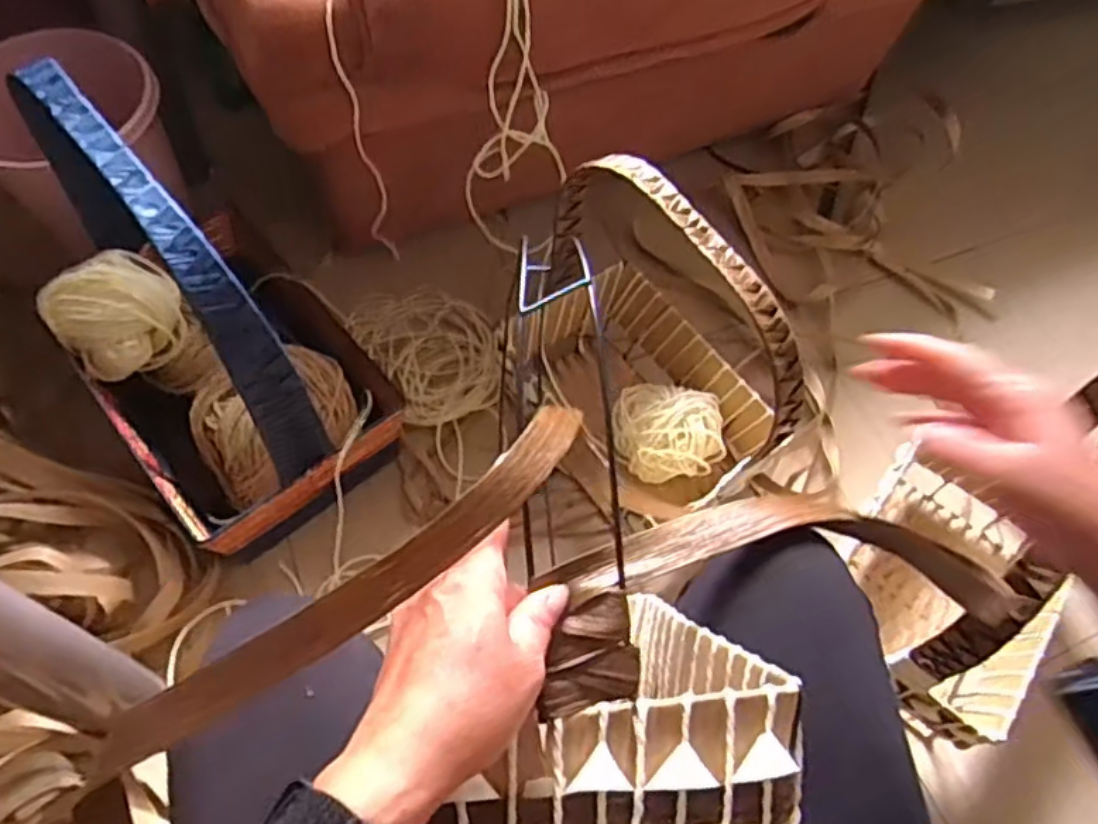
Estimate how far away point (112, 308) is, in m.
0.91
